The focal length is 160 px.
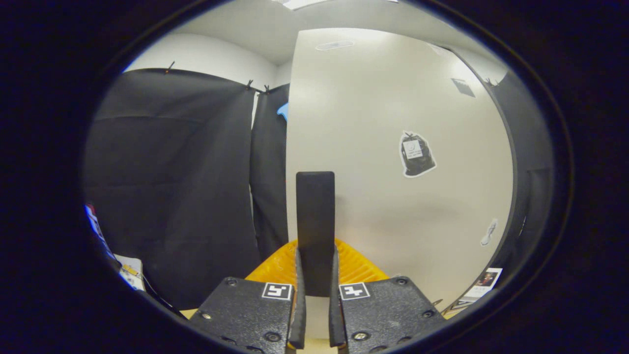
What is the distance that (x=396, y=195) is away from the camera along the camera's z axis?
158 millimetres

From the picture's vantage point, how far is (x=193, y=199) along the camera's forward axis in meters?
0.677

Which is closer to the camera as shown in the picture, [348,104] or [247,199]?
[348,104]

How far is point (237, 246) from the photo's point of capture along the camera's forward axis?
77.5cm

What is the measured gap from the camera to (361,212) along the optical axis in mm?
168

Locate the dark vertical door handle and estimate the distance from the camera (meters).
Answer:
(315, 221), 0.125 meters

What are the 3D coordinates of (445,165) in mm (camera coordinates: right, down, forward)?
(154, -20, 139)

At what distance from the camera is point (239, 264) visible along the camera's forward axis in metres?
0.743

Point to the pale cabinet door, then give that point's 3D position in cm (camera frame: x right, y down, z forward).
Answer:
[393, 196], at (8.7, 2.1, 16.0)

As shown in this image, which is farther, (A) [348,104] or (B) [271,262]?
(A) [348,104]

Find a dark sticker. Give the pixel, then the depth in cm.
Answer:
[416, 155], 15.3 cm

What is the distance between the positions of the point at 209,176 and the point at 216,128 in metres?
0.328

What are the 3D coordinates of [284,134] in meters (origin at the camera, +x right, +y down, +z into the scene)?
(-0.185, -0.308, 0.888)

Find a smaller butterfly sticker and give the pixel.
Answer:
(487, 234)

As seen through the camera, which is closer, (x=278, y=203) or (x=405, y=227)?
(x=405, y=227)

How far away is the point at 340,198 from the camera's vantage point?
0.568 feet

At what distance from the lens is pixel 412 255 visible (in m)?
0.146

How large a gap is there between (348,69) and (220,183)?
835mm

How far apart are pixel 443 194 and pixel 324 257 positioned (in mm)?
155

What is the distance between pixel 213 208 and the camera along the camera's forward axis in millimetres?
683

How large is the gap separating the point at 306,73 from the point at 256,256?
1.108 meters
